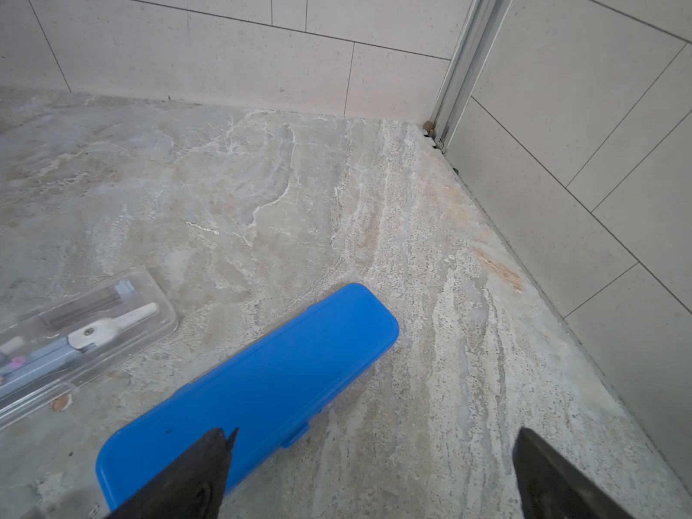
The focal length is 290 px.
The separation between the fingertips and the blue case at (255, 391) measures 8.2 cm.
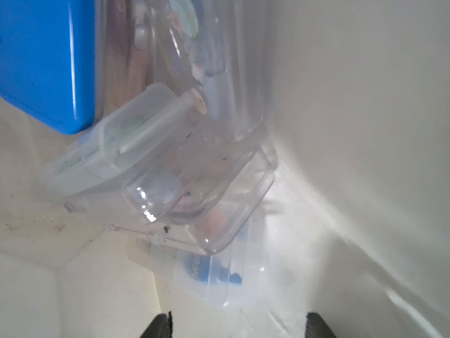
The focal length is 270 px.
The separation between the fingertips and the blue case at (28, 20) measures 12.4 cm.
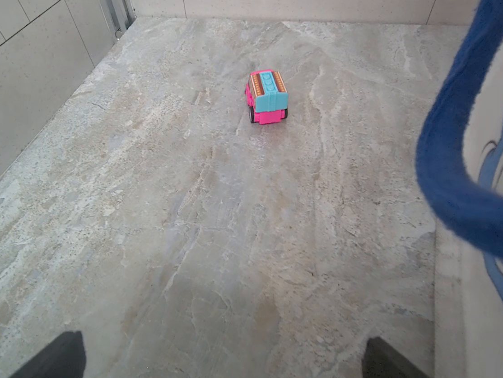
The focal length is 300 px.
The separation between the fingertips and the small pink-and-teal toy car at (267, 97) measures 16.4 cm.
